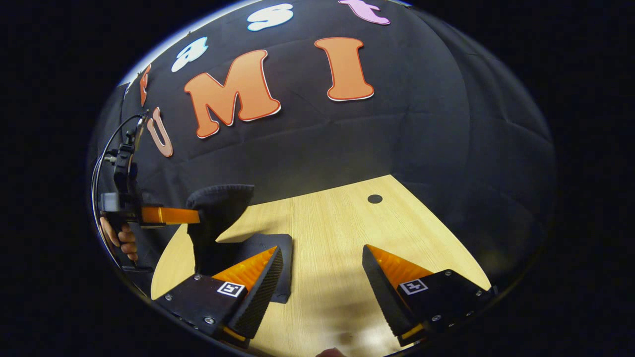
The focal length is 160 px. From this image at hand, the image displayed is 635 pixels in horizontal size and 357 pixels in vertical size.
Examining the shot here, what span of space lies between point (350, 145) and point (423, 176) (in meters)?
0.382

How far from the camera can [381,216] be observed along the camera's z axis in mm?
452

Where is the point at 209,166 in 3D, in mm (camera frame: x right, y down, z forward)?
(-444, -76, 542)

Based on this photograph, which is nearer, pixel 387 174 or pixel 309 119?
pixel 309 119

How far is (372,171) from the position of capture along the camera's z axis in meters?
0.607

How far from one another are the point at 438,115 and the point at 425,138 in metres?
0.128

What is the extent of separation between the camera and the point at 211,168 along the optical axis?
551 millimetres

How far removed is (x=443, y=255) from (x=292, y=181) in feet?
1.895

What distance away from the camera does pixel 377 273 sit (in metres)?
0.094

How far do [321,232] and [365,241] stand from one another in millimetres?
133

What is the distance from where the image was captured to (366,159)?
574 millimetres

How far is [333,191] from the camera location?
2.094ft

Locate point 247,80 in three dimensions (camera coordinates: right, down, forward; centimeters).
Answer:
(-21.9, -36.0, 35.9)

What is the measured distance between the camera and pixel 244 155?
1.736ft

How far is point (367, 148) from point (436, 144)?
0.320 metres

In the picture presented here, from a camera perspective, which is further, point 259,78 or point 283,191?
point 283,191

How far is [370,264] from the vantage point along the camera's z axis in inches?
4.61

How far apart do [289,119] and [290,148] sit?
0.378ft

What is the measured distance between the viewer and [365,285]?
266mm

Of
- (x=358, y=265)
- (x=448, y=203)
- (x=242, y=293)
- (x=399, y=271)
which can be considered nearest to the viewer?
(x=242, y=293)

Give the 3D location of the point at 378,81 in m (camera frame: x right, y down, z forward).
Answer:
(0.194, -0.370, 0.386)

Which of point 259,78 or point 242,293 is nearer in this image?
point 242,293

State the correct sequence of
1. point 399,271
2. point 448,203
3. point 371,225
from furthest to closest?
point 448,203, point 371,225, point 399,271
